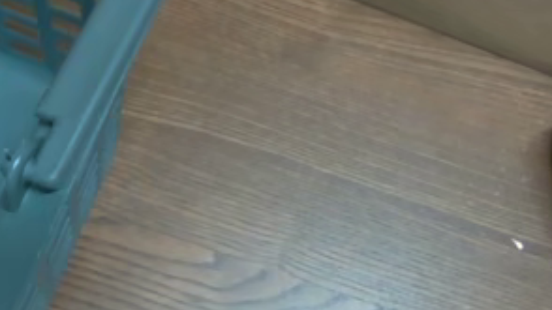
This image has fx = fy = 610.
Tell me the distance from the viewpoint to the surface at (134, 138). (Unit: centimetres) 46.8
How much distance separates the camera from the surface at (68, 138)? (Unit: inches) 6.8
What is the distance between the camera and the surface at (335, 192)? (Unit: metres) 0.483
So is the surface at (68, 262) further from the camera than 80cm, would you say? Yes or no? no
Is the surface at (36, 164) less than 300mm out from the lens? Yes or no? yes
